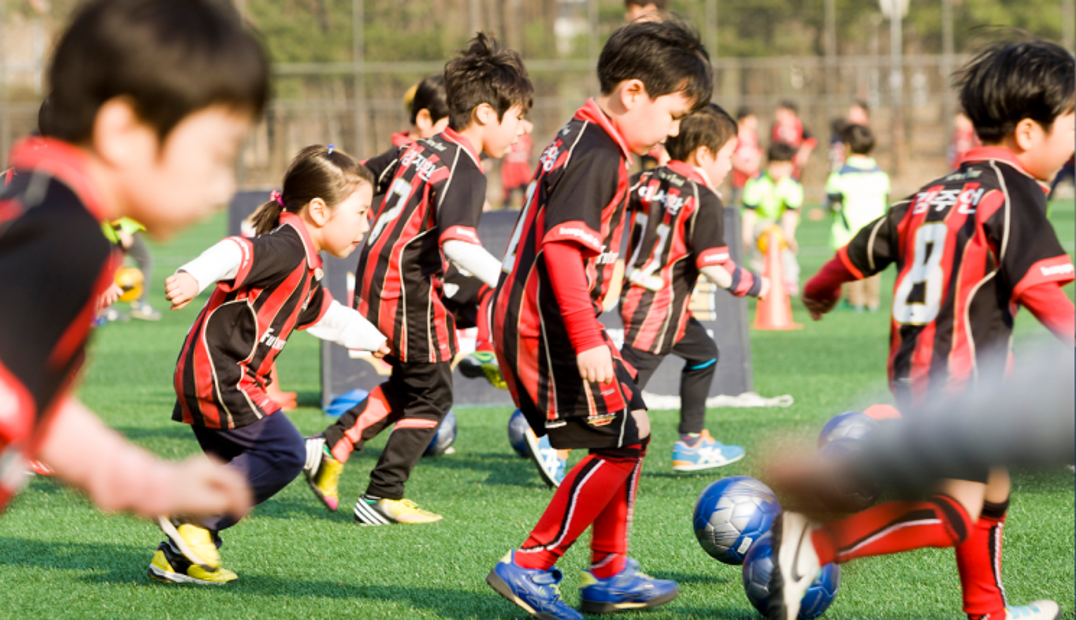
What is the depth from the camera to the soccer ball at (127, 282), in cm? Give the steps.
Edge pixels: (129, 266), (129, 302)
Physical size across the view ≈ 33.8 cm
Size in the image = 302 − 266 = 36 px
Focal length ≈ 1140 px
Distance from the camera = focal length × physical size / size in the image = 1140 × 33.8 / 36 = 1070.3 cm
